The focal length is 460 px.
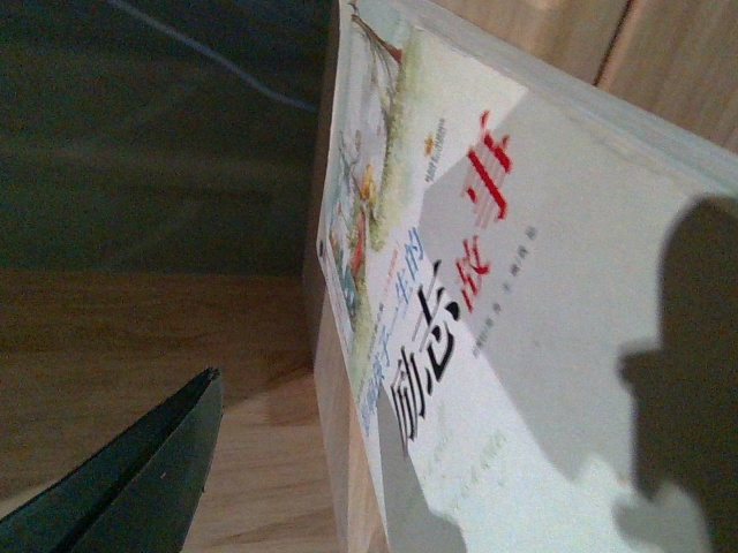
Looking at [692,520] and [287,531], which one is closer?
[692,520]

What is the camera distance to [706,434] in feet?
0.176

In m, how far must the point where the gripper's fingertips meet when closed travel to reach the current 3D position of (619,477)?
0.046

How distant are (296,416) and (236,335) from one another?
99 millimetres

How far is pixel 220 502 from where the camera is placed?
0.869 ft

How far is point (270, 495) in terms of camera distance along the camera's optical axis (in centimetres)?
27.3

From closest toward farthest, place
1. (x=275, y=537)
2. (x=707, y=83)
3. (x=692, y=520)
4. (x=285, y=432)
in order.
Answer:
1. (x=692, y=520)
2. (x=707, y=83)
3. (x=275, y=537)
4. (x=285, y=432)

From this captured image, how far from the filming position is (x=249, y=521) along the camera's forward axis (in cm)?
25.9

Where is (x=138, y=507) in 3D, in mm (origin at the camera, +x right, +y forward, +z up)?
(-36, 71, -35)

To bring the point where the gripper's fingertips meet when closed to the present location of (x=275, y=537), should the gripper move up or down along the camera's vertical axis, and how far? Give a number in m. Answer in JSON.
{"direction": "down", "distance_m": 0.120}

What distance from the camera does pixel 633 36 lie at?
3.49 inches

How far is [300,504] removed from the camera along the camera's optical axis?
10.69 inches

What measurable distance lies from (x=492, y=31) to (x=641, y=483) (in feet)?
0.303

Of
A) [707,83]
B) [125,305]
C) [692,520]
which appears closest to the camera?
[692,520]

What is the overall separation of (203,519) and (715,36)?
0.294 metres

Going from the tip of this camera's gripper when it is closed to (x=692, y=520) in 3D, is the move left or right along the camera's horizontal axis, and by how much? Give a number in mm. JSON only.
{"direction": "right", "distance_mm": 31}

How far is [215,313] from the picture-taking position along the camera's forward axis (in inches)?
15.95

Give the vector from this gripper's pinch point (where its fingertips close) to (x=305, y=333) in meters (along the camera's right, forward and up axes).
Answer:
(-0.064, 0.300, -0.023)

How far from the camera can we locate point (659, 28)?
89 millimetres

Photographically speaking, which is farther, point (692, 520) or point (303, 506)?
point (303, 506)

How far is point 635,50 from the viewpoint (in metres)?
0.090

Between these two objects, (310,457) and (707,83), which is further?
(310,457)

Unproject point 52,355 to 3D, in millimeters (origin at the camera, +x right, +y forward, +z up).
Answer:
(-234, 336, -55)

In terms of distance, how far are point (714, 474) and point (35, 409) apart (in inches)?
14.17

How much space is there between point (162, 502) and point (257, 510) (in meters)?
0.213

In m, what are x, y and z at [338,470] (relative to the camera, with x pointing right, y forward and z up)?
(-0.018, 0.264, -0.109)

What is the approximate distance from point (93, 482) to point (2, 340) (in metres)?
0.362
